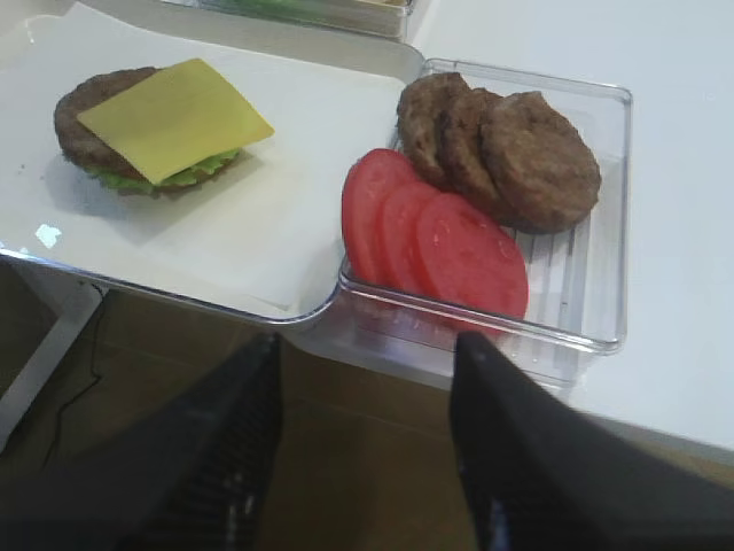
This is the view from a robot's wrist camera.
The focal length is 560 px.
viewer distance to pixel (x=266, y=48): 0.452m
viewer distance to pixel (x=29, y=109): 0.408m
viewer distance to pixel (x=283, y=127): 0.401m
viewer distance to pixel (x=240, y=253): 0.333m
viewer distance to pixel (x=311, y=198): 0.361m
viewer distance to pixel (x=404, y=178): 0.303m
camera-to-pixel (x=408, y=75) distance: 0.428m
pixel (x=240, y=253) to pixel (x=29, y=109) straight line: 0.212m
